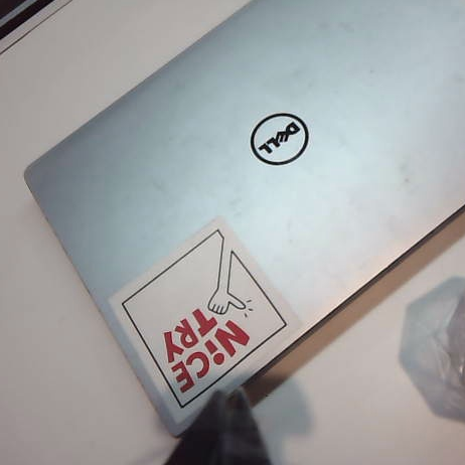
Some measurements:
For the next grasp on the white sticker, shift left or shift right?

left

If the jaws kept going straight ahead, would they pass within 0.05m of the round logo? (yes/no)

yes

remaining TCP advance to the white sticker? Roughly is fine.

0.15m

How far is the laptop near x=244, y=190 from my fingertips? Roughly is fine.

0.22m

